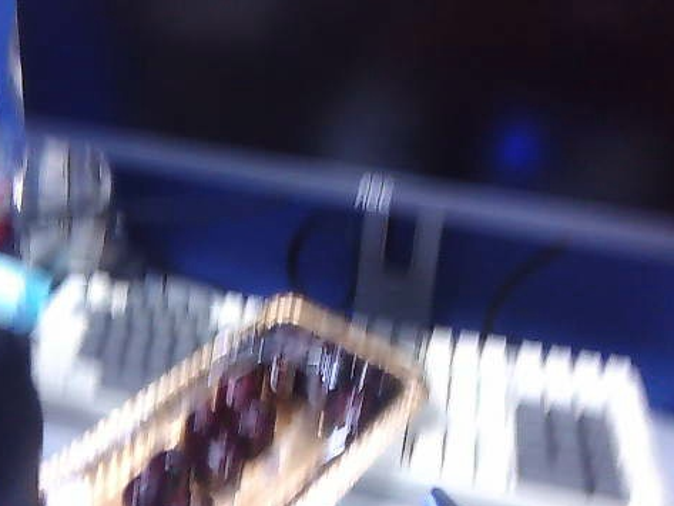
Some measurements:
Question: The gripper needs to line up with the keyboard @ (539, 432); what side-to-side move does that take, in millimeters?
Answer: I'd say 179mm right.

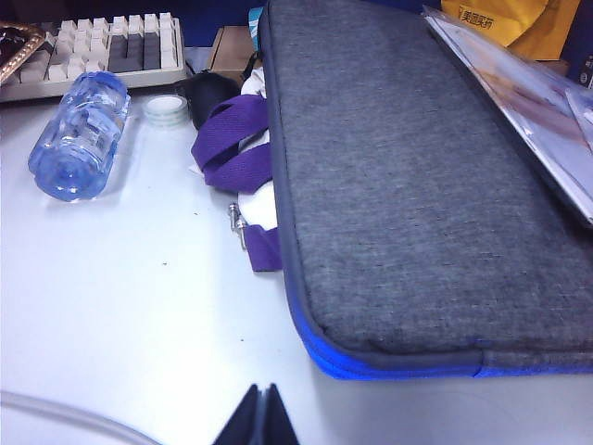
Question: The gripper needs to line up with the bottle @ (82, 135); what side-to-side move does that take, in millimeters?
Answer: I'd say 167mm left.

